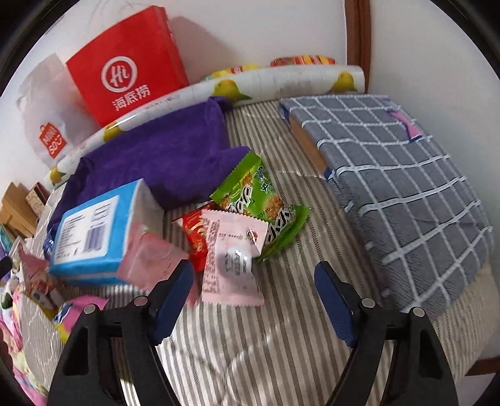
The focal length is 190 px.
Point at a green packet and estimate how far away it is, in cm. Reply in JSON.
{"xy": [259, 202], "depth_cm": 14.2}
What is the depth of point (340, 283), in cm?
8.3
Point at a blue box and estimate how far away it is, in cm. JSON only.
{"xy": [94, 231], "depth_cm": 13.3}
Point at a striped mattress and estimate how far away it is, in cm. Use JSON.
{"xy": [280, 349], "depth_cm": 11.9}
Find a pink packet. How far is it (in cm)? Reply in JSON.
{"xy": [231, 265], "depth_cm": 13.8}
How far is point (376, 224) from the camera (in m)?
0.128
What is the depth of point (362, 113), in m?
0.229
